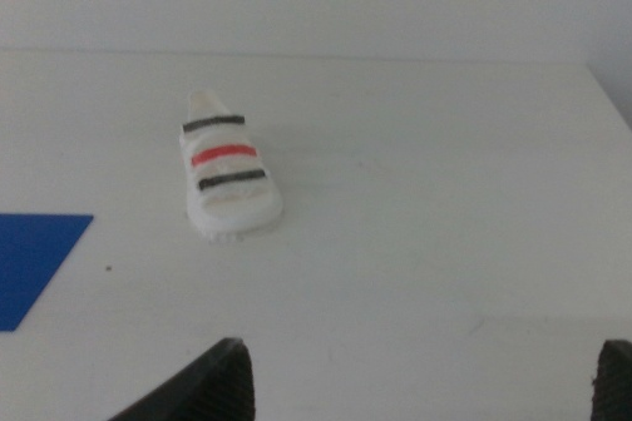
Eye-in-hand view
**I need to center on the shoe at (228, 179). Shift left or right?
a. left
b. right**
a.

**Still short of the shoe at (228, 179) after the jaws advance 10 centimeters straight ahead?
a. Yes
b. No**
a.

